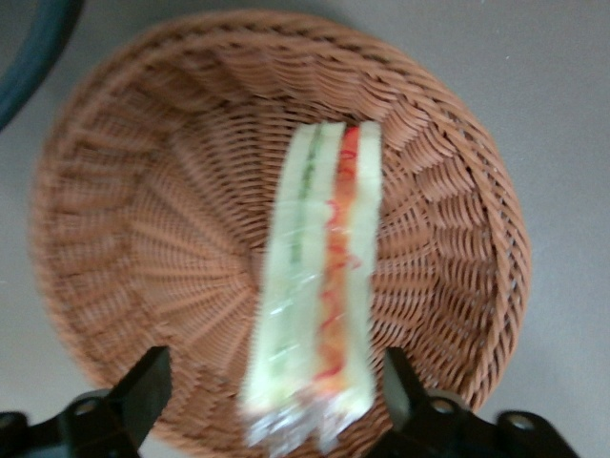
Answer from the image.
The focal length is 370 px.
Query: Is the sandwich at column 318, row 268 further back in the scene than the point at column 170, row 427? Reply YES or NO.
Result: NO.
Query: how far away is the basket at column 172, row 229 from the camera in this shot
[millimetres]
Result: Roughly 259 mm.
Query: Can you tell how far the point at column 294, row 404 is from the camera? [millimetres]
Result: Roughly 150 mm.
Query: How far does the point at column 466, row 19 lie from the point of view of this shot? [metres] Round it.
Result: Roughly 0.21 m.
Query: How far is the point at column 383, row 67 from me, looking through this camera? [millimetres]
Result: Roughly 172 mm.
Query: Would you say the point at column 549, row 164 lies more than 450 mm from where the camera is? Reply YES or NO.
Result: NO.
